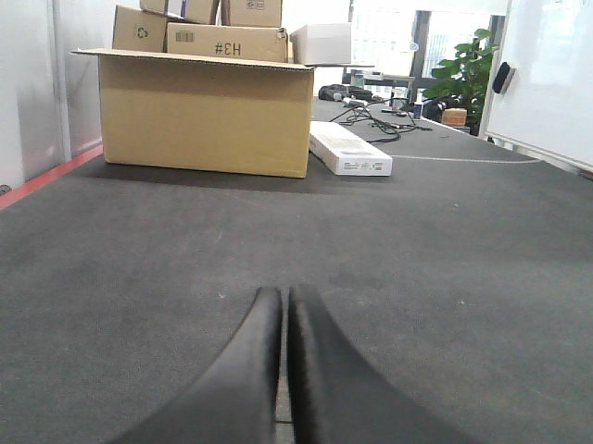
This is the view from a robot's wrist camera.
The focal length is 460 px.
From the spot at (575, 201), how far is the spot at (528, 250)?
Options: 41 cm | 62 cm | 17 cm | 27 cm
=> 41 cm
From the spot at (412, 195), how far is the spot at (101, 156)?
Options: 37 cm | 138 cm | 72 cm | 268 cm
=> 72 cm
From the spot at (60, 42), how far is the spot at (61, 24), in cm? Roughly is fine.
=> 4 cm
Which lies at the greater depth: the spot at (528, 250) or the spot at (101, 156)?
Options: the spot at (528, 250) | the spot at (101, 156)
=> the spot at (101, 156)
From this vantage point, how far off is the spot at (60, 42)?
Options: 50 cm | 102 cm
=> 102 cm
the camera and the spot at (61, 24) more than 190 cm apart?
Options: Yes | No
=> No
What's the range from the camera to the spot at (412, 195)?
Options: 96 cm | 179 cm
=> 96 cm
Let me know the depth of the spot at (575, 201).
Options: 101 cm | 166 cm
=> 101 cm
